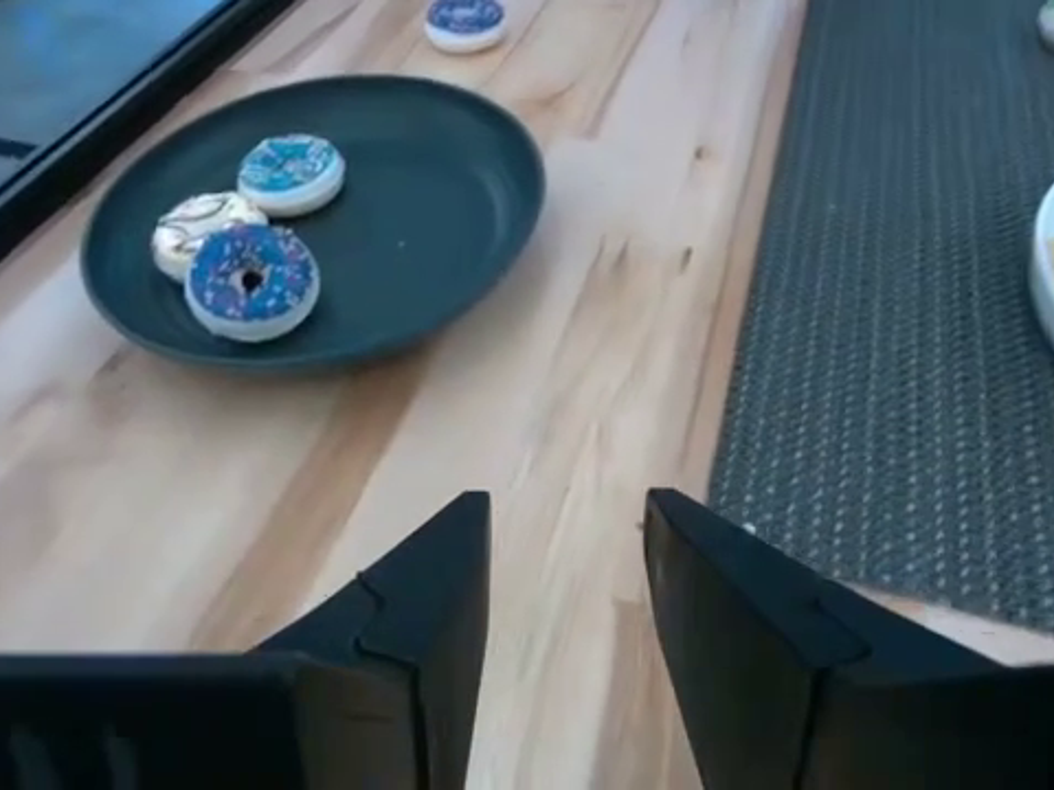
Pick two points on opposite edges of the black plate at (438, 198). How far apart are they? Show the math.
Actual span ≈ 18.8 cm
Edge pixels: (86, 283), (542, 169)
Apparent span = √((542 - 86)² + (283 - 169)²) = 470 px
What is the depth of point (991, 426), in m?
0.234
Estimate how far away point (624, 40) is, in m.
0.423
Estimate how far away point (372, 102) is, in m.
0.355
